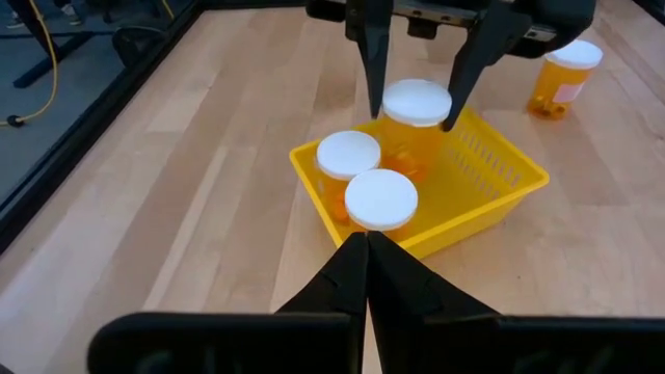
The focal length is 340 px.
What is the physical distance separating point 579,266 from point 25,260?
1.392 feet

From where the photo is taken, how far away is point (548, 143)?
323mm

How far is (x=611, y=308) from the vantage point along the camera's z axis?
8.56 inches

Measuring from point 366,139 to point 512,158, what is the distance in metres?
0.108

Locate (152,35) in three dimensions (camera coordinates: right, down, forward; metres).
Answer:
(-0.274, -0.232, 0.497)

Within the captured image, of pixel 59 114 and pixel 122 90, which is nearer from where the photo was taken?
pixel 122 90

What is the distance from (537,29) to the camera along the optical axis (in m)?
0.219

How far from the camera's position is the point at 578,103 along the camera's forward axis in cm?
36.2

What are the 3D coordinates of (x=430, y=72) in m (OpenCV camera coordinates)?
(0.119, -0.150, 0.422)

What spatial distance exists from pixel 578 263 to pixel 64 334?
361 millimetres

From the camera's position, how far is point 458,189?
291 millimetres

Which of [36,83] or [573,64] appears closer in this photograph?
[573,64]

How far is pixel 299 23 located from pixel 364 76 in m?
0.195

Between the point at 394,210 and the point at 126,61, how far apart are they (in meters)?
0.524

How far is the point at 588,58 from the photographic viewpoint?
30.1 cm

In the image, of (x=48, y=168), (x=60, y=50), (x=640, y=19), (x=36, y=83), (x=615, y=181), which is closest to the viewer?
(x=615, y=181)

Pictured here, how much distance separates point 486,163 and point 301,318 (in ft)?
0.864

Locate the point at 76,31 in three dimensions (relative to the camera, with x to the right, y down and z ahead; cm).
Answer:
(-216.7, -133.5, 278.0)

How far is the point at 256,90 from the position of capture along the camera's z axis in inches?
16.41

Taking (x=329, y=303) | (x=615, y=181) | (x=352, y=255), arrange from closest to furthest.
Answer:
(x=329, y=303)
(x=352, y=255)
(x=615, y=181)

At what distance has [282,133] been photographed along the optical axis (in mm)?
358

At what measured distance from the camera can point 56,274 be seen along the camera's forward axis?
25.7 cm

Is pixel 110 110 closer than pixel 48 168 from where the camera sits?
No
